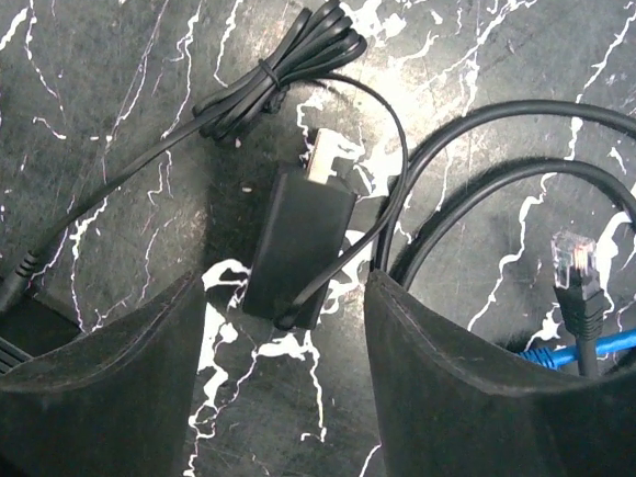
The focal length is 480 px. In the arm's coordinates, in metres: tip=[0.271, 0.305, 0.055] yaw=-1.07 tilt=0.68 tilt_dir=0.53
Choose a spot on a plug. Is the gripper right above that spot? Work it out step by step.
Plug: at (310, 208)
Going straight down, the gripper lands at: (285, 262)
Error right in the image ~ 0.008 m
Error up in the image ~ 0.019 m
Image right, in the arm's axes = (cos(yaw), sin(yaw)) = (cos(-1.07), sin(-1.07)) = (0.480, -0.877)
Image up, in the arm's axes = (-sin(yaw), cos(yaw)) = (0.877, 0.480)
Move = error right * image right + error up * image up = 0.008 * (0.480, -0.877) + 0.019 * (0.877, 0.480) = (0.021, 0.002) m
Goal = tip + move = (0.271, 0.305) + (0.021, 0.002) = (0.292, 0.307) m
Distance to move = sqrt(0.021**2 + 0.002**2) = 0.021 m
Lined up (within 0.02 m)? 0.021 >= 0.02, so no
